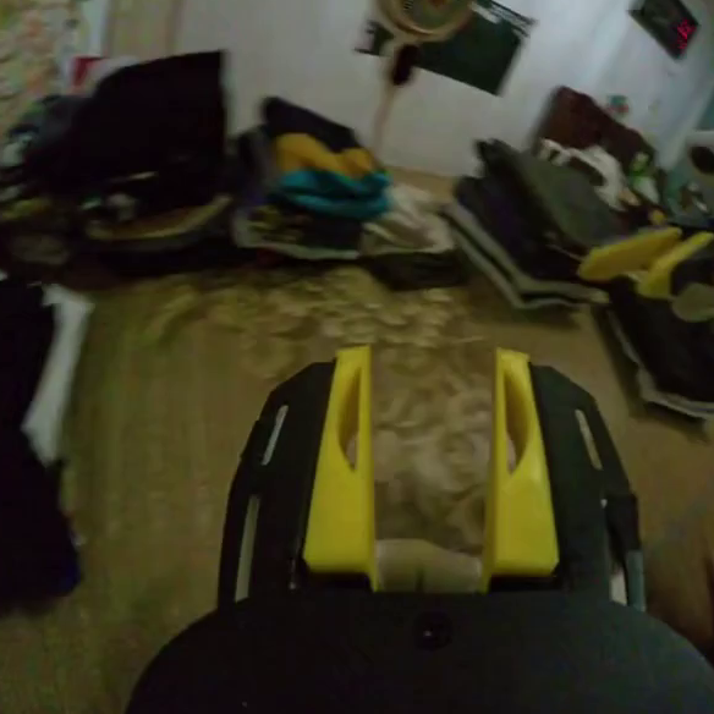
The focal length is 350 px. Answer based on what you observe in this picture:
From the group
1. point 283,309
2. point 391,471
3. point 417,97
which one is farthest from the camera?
point 417,97

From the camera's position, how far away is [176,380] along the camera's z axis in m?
0.529

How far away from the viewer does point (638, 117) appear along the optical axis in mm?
2718

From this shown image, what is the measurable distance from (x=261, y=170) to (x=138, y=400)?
464mm

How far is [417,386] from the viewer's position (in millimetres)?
614

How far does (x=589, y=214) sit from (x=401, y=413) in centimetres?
72.5

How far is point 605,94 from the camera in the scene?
253.9cm

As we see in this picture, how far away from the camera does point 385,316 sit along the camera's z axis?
2.393 ft

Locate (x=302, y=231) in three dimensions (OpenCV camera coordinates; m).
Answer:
(-0.118, -0.254, 0.692)

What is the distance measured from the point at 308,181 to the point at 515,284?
57.7 cm

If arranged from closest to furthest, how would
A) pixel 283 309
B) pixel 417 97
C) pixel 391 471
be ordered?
pixel 391 471, pixel 283 309, pixel 417 97

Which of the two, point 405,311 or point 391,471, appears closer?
point 391,471

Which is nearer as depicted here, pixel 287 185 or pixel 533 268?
pixel 287 185

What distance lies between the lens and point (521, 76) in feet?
8.016

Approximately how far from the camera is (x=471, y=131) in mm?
2891

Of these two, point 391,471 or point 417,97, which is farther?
point 417,97

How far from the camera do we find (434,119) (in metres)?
2.764

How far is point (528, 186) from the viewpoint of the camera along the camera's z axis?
74.8cm

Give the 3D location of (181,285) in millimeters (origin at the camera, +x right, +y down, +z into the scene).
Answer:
(-366, -146, 675)

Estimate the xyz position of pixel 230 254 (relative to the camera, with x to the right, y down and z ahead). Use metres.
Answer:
(-0.278, -0.217, 0.720)

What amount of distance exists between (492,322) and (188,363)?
66.1cm

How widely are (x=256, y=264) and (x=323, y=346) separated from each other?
282 millimetres

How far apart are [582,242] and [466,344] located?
381 mm
